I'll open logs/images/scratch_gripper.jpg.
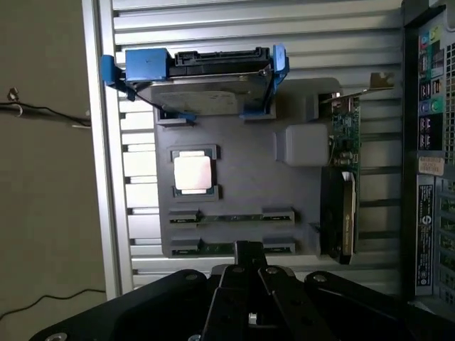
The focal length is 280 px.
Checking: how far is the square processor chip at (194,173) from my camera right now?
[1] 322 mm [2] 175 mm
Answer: 1
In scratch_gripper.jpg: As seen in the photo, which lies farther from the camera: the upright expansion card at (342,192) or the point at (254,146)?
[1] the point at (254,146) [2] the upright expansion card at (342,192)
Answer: 1
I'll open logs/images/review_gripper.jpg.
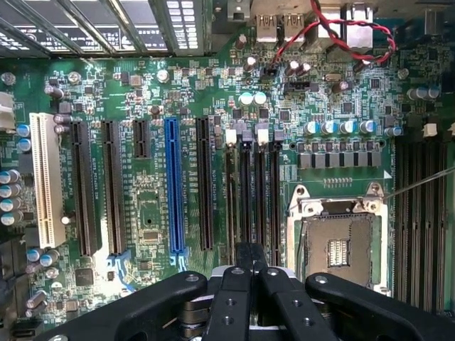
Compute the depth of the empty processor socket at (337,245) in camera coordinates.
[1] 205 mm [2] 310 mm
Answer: 1
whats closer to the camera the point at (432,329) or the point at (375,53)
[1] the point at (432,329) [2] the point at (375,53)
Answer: 1
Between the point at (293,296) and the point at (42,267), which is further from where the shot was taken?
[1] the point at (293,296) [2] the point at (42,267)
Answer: 2
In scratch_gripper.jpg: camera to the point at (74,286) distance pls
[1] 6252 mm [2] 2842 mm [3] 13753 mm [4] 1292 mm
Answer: 4
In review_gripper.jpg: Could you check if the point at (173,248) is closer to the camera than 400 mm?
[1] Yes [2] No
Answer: 1
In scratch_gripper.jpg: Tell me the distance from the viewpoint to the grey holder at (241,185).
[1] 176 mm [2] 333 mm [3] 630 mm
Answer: 2
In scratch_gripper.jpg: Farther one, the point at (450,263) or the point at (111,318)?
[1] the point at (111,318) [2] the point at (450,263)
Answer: 2
